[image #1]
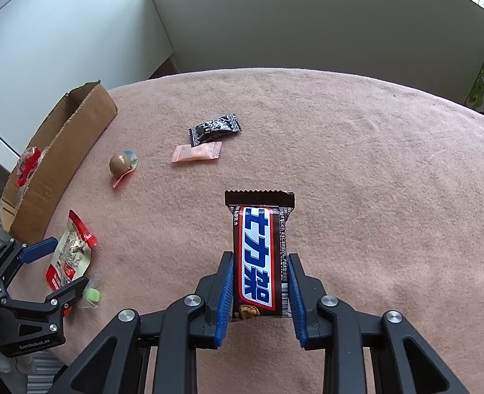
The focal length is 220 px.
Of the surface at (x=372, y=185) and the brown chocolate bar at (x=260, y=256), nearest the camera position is the brown chocolate bar at (x=260, y=256).
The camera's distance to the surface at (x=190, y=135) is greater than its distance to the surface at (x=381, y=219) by 7.4 cm.
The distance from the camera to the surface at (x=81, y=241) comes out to 17.0 cm.
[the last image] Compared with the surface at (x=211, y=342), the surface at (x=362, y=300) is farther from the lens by 5.2 cm.
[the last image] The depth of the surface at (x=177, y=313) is 6.9 cm.
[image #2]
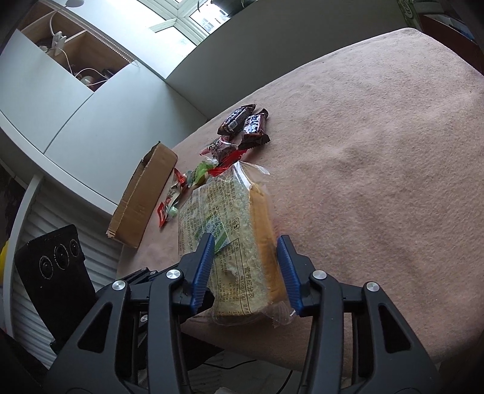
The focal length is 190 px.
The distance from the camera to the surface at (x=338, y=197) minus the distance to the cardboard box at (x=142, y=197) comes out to -23.4 cm.
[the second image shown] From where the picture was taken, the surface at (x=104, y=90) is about 49.1 cm away.
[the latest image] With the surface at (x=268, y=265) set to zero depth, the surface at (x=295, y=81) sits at 15.8 cm.
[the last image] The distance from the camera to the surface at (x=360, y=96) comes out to 15.5 cm.
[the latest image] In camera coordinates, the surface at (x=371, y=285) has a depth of 6.1 cm.
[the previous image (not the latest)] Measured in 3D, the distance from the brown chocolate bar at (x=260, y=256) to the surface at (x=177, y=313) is 5.0 cm.
